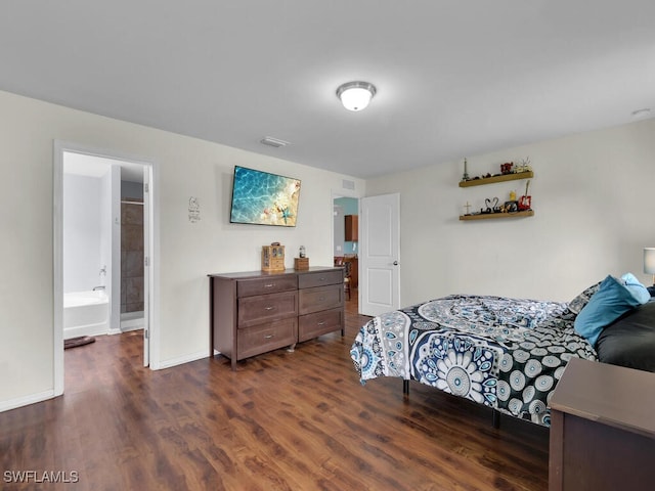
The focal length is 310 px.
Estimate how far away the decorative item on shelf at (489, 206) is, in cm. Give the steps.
Opposite edges: (480, 211), (500, 211)
Real size ≈ 25.0 cm
Apparent size = 500 - 480 = 20 px
Depth = focal length · real size / apparent size = 310 · 25.0 / 20 = 387.5 cm
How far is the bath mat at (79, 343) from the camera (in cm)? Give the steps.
Opposite edges: (63, 345), (95, 338)
Real size ≈ 40.1 cm
Apparent size = √((95 - 63)² + (345 - 338)²) = 33 px
Depth = focal length · real size / apparent size = 310 · 40.1 / 33 = 376.7 cm
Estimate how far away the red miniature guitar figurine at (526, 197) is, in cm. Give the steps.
Opposite edges: (527, 180), (527, 210)
Real size ≈ 35.6 cm
Apparent size = 210 - 180 = 30 px
Depth = focal length · real size / apparent size = 310 · 35.6 / 30 = 367.9 cm
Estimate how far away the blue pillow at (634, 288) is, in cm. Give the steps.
Opposite edges: (622, 275), (648, 301)
Real size ≈ 23.3 cm
Apparent size = √((648 - 622)² + (301 - 275)²) = 37 px
Depth = focal length · real size / apparent size = 310 · 23.3 / 37 = 195.2 cm
